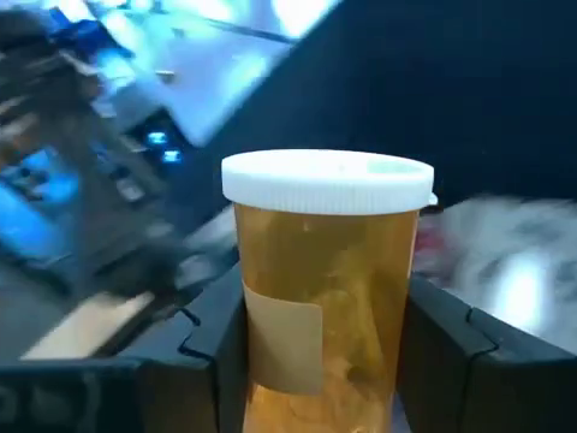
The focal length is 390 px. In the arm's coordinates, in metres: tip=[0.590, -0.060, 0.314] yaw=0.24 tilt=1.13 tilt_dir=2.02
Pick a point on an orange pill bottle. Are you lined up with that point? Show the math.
Orange pill bottle: at (327, 289)
Going straight down, the gripper lands at: (326, 283)
Error right in the image ≈ 0.009 m
Error up in the image ≈ -0.021 m
Image right, in the arm's axes = (cos(yaw), sin(yaw)) = (cos(0.24), sin(0.24)) = (0.971, 0.238)
Image up, in the arm's axes = (-sin(yaw), cos(yaw)) = (-0.238, 0.971)
Move = error right × image right + error up × image up = 0.009 × (0.971, 0.238) + (-0.021) × (-0.238, 0.971) = (0.014, -0.018) m
Target = tip + move = (0.590, -0.060) + (0.014, -0.018) = (0.604, -0.078) m
Distance to move = √(0.014² + (-0.018)²) = 0.023 m
Lined up (within 0.02 m)? 0.023 ≥ 0.02, so no
